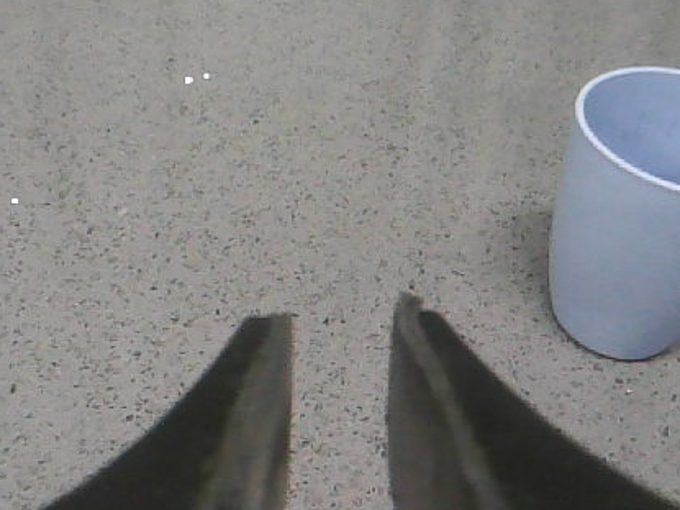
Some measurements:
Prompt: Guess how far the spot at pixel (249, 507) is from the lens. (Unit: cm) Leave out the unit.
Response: 8.5

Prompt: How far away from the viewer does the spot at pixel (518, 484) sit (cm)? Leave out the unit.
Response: 7.3

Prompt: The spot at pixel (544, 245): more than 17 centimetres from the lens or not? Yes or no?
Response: yes

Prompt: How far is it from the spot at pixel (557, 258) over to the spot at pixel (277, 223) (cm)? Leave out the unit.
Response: 13.5

